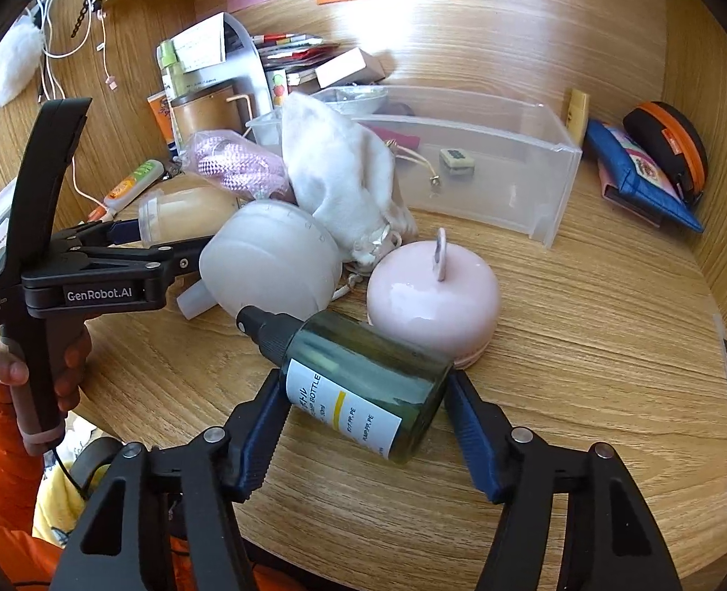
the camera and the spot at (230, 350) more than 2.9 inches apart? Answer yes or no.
Yes.
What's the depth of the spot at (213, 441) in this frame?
About 6.8 centimetres.
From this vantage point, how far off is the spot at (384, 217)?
About 13.8 centimetres.
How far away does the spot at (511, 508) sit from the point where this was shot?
About 4.8 centimetres.
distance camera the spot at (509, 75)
About 29.6 centimetres.
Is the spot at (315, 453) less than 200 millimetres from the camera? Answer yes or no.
Yes.
